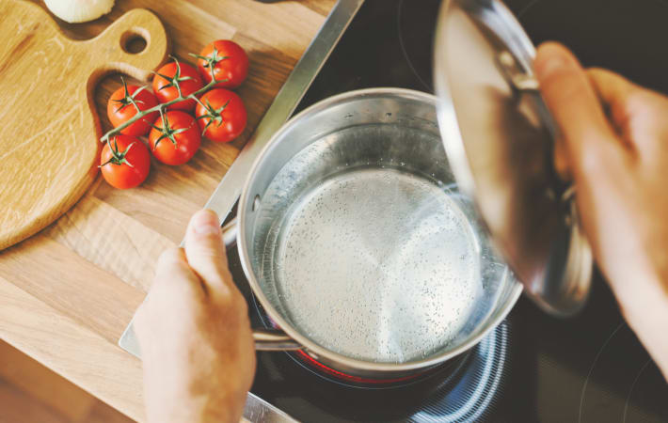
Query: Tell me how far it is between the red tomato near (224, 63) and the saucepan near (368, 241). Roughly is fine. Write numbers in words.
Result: eighteen centimetres
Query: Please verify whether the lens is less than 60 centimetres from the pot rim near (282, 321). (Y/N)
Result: Y
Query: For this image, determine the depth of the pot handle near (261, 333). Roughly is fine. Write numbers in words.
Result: forty-one centimetres
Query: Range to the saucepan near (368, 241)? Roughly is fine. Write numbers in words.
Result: fifty-four centimetres
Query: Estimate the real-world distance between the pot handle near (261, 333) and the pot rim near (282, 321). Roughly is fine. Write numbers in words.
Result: two centimetres
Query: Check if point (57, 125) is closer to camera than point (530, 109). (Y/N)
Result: N
